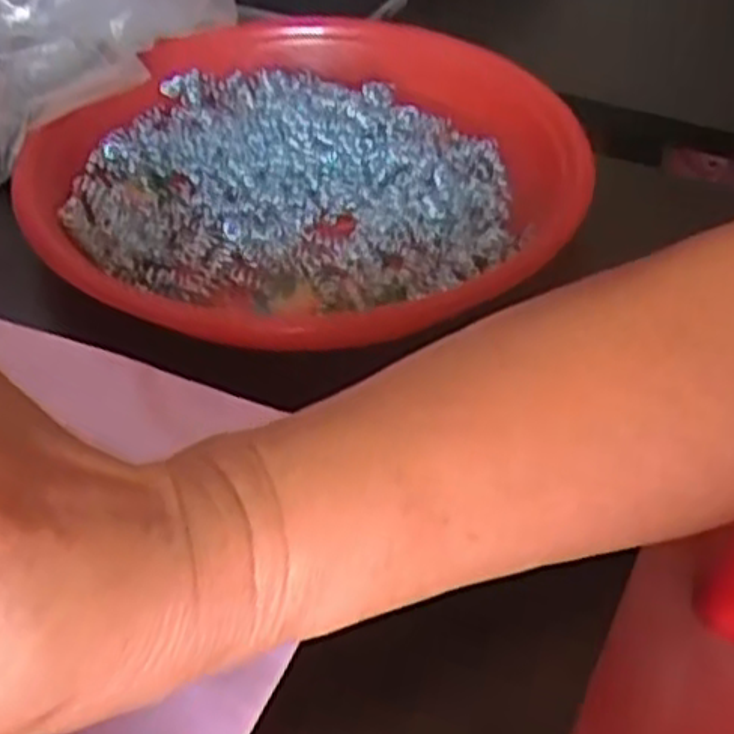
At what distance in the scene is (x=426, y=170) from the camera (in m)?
0.426

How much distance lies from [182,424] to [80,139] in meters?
0.184

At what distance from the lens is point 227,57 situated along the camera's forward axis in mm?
506

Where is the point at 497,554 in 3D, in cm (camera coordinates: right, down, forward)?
(3.4, 4.9, 26.1)

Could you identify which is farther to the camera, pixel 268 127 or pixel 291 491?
pixel 268 127

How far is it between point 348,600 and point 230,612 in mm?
31

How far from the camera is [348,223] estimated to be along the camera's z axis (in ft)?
1.371

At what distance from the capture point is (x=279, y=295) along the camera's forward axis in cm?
39.0

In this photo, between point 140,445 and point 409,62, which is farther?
point 409,62

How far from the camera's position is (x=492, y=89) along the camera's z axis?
473mm

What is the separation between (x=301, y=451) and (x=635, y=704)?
3.089 ft

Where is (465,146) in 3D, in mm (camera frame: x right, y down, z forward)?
(46, -102, 455)

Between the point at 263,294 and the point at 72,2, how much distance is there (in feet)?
0.471

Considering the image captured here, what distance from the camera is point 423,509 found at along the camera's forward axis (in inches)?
9.70

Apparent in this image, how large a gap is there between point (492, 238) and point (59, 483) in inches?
9.50

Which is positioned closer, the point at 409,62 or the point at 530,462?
the point at 530,462

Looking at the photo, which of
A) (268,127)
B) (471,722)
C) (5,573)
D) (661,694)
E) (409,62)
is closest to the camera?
(5,573)

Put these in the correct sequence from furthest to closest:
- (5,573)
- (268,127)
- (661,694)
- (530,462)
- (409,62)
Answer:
(661,694) → (409,62) → (268,127) → (530,462) → (5,573)

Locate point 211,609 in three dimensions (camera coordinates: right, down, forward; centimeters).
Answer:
(-3.4, 5.3, 22.0)

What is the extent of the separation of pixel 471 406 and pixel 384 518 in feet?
0.125

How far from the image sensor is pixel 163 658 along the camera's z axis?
0.213 metres

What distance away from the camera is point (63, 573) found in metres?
0.191

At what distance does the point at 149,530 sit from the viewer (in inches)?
8.48
